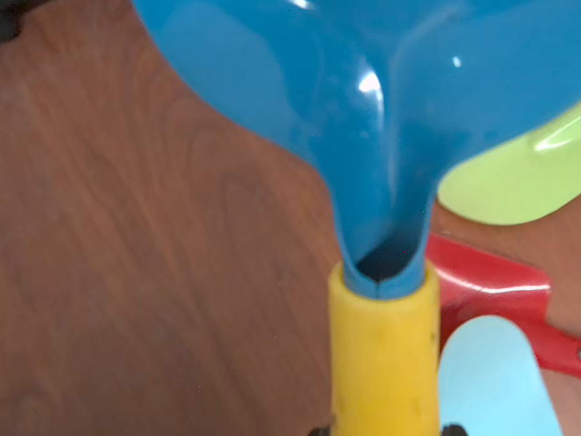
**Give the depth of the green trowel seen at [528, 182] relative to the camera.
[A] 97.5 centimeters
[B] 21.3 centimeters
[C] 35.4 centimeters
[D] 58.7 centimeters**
[B] 21.3 centimeters

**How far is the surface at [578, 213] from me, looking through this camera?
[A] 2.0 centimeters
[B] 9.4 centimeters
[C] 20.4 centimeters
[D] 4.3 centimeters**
[C] 20.4 centimeters

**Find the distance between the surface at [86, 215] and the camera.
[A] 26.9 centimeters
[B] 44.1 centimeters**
[A] 26.9 centimeters

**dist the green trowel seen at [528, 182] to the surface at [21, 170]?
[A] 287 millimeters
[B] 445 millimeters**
[A] 287 millimeters

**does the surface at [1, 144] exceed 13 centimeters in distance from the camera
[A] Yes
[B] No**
[A] Yes

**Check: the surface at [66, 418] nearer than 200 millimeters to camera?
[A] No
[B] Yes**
[A] No

